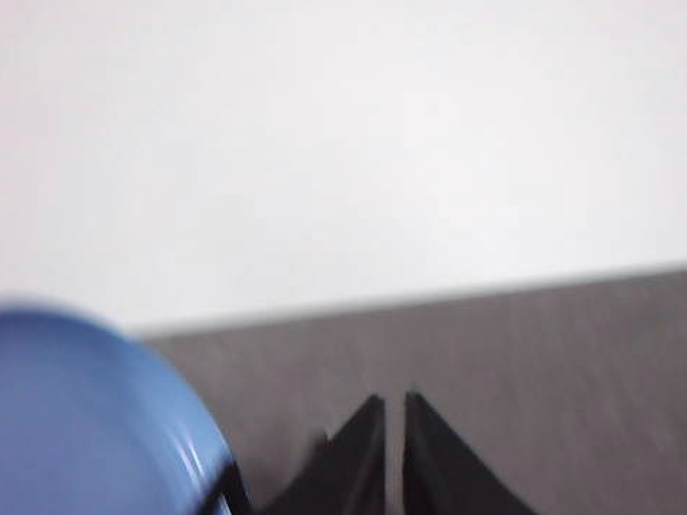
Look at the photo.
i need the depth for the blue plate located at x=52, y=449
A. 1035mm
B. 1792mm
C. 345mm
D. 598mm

C

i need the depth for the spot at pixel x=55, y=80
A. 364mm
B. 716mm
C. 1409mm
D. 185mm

B

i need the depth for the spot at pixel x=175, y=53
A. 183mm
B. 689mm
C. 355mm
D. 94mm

B

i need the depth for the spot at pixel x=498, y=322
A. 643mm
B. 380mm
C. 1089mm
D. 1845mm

A

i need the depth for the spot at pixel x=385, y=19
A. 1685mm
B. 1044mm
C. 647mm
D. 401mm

C

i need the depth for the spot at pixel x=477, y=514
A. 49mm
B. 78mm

B

